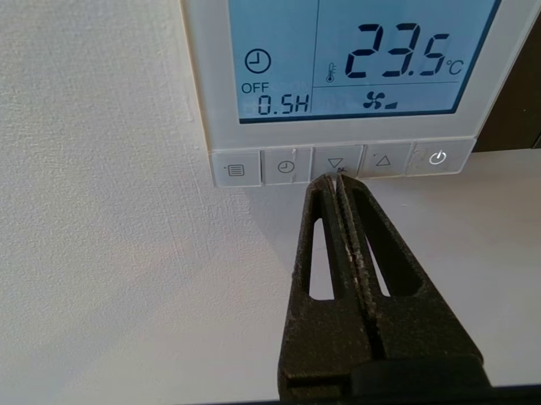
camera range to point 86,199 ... 5.4 inches
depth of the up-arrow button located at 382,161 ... 4.5 inches
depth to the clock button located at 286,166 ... 4.4 inches
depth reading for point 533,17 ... 3.4 inches
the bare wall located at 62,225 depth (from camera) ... 5.8 inches
